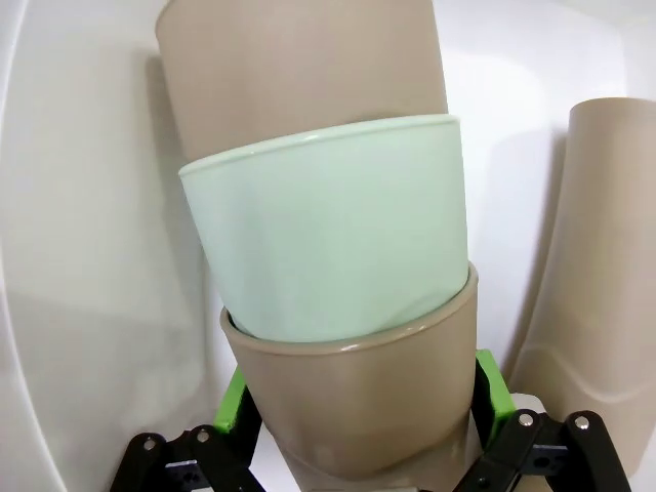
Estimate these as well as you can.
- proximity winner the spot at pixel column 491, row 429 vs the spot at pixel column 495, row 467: the spot at pixel column 495, row 467
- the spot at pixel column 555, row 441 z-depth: 8.0 centimetres
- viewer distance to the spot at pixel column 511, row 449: 7.6 centimetres
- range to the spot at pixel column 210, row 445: 8.8 centimetres
